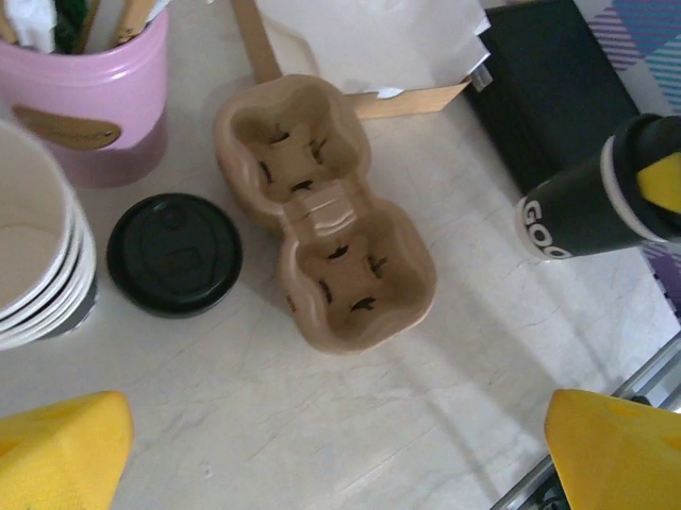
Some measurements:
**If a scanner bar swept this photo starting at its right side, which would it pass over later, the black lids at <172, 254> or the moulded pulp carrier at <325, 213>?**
the black lids

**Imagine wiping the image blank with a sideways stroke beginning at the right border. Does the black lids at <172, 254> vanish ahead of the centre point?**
no

